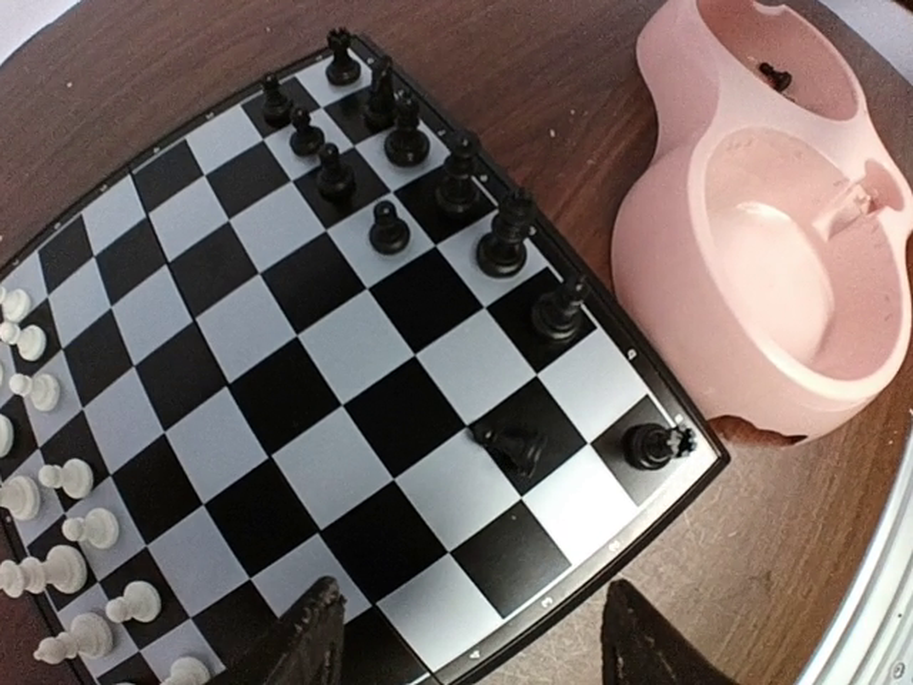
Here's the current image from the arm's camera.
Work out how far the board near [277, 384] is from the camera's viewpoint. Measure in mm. Looks like 164 millimetres.
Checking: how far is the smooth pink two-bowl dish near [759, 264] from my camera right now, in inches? The depth is 8.1 inches.
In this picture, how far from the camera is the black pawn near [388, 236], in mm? Roughly 175 millimetres.
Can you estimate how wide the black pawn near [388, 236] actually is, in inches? Somewhere near 0.6 inches.
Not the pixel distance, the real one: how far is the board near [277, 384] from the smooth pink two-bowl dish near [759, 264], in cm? I'd say 22.5 centimetres.
